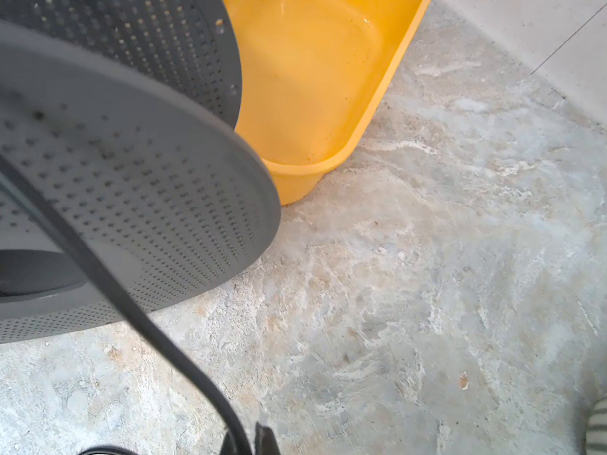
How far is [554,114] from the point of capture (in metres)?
0.384

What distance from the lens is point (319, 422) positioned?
211 millimetres

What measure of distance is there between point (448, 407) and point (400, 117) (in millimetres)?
227

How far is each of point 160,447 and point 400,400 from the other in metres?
0.159

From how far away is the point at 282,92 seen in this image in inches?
11.69

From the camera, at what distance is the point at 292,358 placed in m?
0.221

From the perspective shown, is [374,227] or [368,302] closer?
[368,302]

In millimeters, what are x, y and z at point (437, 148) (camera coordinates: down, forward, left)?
(-63, 327, -115)

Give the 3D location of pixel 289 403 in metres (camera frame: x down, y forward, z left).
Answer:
(0.108, 0.210, 0.010)

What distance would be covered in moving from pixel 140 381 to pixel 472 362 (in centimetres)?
23.4

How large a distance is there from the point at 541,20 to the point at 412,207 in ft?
0.834

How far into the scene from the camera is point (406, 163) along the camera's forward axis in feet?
1.019

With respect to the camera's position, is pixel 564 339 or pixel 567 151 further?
pixel 567 151

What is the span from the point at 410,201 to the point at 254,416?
20.0 cm

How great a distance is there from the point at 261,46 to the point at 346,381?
0.270 meters

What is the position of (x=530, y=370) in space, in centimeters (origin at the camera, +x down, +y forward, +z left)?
(10.1, 27.0, -16.5)

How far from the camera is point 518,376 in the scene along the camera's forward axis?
0.871 ft

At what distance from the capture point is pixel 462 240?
29.7 centimetres

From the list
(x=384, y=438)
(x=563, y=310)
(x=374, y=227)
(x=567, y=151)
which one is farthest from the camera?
(x=567, y=151)

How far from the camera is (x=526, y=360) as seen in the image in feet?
0.892

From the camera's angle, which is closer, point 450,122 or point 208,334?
point 208,334

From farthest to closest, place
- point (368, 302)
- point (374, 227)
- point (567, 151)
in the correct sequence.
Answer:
point (567, 151), point (374, 227), point (368, 302)

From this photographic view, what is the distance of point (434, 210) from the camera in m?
0.300
